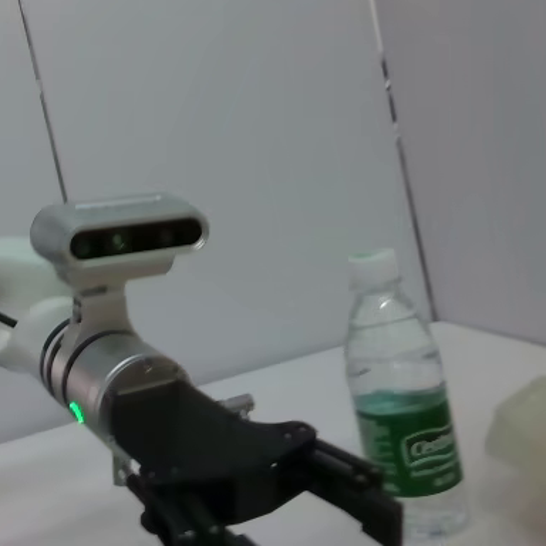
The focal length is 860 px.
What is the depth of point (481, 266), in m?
0.926
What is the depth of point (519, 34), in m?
0.795
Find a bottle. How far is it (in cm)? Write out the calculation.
Pixel: (404, 425)
Endpoints: (354, 409), (447, 389)
Size in pixels = √((447 − 354)² + (409 − 389)²) = 95 px
True size ≈ 5.8 cm
Distance from the camera = focal length × true size ÷ size in pixels = 860 × 5.8 ÷ 95 = 52.5 cm
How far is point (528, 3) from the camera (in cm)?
77.6
